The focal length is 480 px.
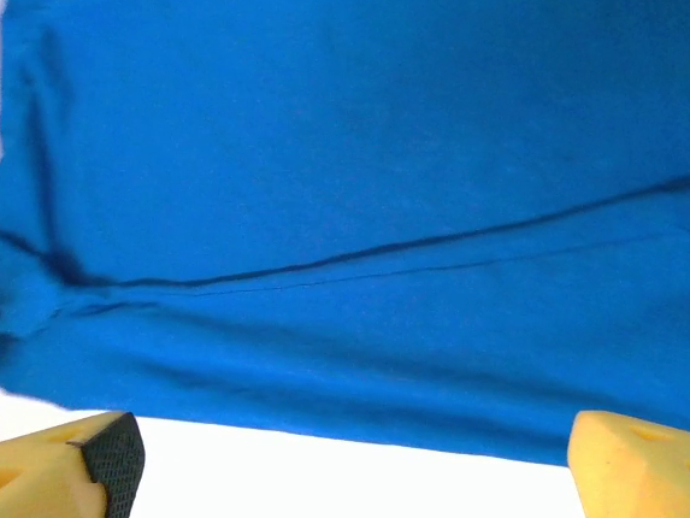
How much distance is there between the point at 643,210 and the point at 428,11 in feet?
0.430

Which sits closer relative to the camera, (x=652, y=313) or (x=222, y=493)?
(x=652, y=313)

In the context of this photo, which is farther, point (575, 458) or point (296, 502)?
point (296, 502)

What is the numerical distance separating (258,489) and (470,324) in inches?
7.18

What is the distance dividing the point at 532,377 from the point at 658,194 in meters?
0.089

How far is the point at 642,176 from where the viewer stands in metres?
0.178

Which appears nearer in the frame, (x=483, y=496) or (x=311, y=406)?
(x=483, y=496)

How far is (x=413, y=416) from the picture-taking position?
234mm

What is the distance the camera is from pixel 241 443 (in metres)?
0.307

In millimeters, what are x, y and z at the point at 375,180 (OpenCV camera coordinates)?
(15, -40, 242)

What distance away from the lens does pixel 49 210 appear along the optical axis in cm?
40.1

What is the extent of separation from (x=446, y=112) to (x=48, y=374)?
39.9cm

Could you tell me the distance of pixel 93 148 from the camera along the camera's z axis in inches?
14.64

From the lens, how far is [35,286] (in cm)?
40.6

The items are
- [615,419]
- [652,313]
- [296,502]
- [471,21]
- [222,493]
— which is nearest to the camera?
[615,419]

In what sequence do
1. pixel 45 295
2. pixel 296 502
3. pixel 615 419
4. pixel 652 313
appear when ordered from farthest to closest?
pixel 45 295 > pixel 296 502 > pixel 652 313 > pixel 615 419

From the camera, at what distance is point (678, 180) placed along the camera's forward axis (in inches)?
6.75

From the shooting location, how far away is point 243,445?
0.305m

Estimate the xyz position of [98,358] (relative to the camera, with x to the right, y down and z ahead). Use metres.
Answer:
(-0.196, 0.079, 0.378)

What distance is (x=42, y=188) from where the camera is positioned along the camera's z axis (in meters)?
0.400

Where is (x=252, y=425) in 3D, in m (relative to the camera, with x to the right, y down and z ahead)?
(-0.058, 0.104, 0.296)

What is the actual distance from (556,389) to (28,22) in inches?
18.75

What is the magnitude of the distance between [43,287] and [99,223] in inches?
3.43
